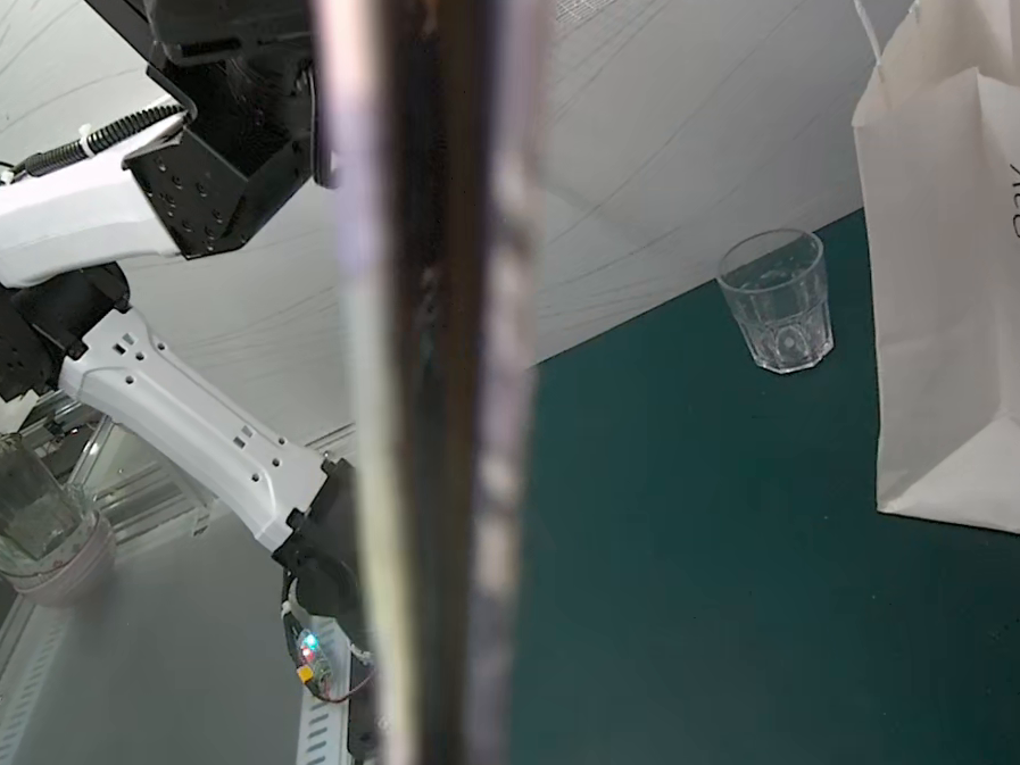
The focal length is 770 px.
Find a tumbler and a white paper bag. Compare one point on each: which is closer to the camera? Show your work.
Tumbler: pixel (779, 298), depth ≈ 63.0 cm
White paper bag: pixel (1001, 292), depth ≈ 41.0 cm
Depths: 41.0 < 63.0
Closer: white paper bag
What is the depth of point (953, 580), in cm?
46.9
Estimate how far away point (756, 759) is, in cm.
44.0
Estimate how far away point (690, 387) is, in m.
0.704
